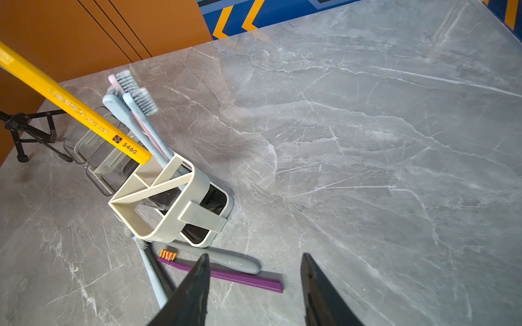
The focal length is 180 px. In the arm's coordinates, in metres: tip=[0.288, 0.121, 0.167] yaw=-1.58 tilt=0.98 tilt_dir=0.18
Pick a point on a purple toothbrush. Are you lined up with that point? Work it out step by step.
Purple toothbrush: pixel (240, 278)
Going straight down, the gripper lands at: (288, 264)
Error right in the image ≈ -0.060 m
Error up in the image ≈ -0.016 m
Image right, in the arm's axes = (cos(yaw), sin(yaw)) = (cos(-1.58), sin(-1.58)) = (-0.009, -1.000)
Image up, in the arm's axes = (-sin(yaw), cos(yaw)) = (1.000, -0.009)
Move = error right × image right + error up × image up = -0.060 × (-0.009, -1.000) + (-0.016) × (1.000, -0.009) = (-0.015, 0.060) m
Goal = tip + move = (0.288, 0.121) + (-0.015, 0.060) = (0.273, 0.181) m
Distance to move = √((-0.015)² + 0.060²) = 0.062 m
Lined up (within 0.02 m)? 0.062 ≥ 0.02, so no
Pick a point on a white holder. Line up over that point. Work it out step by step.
White holder: pixel (170, 225)
Going straight down, the gripper lands at: (288, 264)
Error right in the image ≈ -0.102 m
Error up in the image ≈ 0.029 m
Image right, in the arm's axes = (cos(yaw), sin(yaw)) = (cos(-1.58), sin(-1.58)) = (-0.009, -1.000)
Image up, in the arm's axes = (-sin(yaw), cos(yaw)) = (1.000, -0.009)
Move = error right × image right + error up × image up = -0.102 × (-0.009, -1.000) + 0.029 × (1.000, -0.009) = (0.030, 0.102) m
Goal = tip + move = (0.288, 0.121) + (0.030, 0.102) = (0.318, 0.223) m
Distance to move = √(0.030² + 0.102²) = 0.106 m
Already lined up (within 0.02 m)? 0.106 ≥ 0.02, so no
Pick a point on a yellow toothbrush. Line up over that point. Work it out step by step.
Yellow toothbrush: pixel (84, 115)
Going straight down, the gripper lands at: (288, 264)
Error right in the image ≈ -0.130 m
Error up in the image ≈ 0.092 m
Image right, in the arm's axes = (cos(yaw), sin(yaw)) = (cos(-1.58), sin(-1.58)) = (-0.009, -1.000)
Image up, in the arm's axes = (-sin(yaw), cos(yaw)) = (1.000, -0.009)
Move = error right × image right + error up × image up = -0.130 × (-0.009, -1.000) + 0.092 × (1.000, -0.009) = (0.093, 0.129) m
Goal = tip + move = (0.288, 0.121) + (0.093, 0.129) = (0.381, 0.250) m
Distance to move = √(0.093² + 0.129²) = 0.159 m
Already lined up (within 0.02 m)? 0.159 ≥ 0.02, so no
